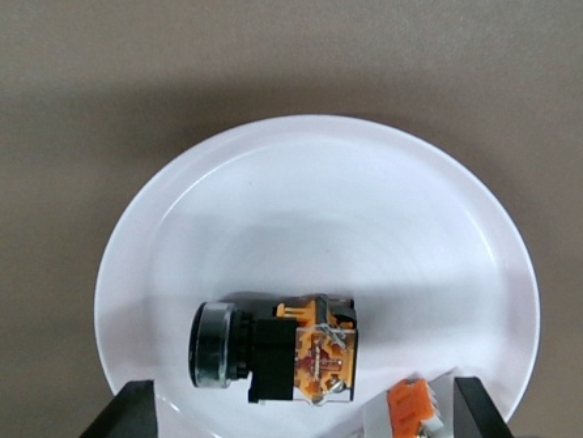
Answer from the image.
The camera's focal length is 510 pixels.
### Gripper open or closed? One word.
Open

### Who is nearer to the camera, the spot @ x=276, y=348 or pixel x=90, y=390? Answer in a sentence.
The spot @ x=276, y=348 is nearer.

### please estimate depth for pixel x=565, y=322
Measure in cm. Answer in a sentence.
Pixel x=565, y=322 sits about 22 centimeters away.

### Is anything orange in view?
Yes, there is.

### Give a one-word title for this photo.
Components

### am i right that pixel x=498, y=293 is further from camera than pixel x=81, y=404
(Y/N)
N

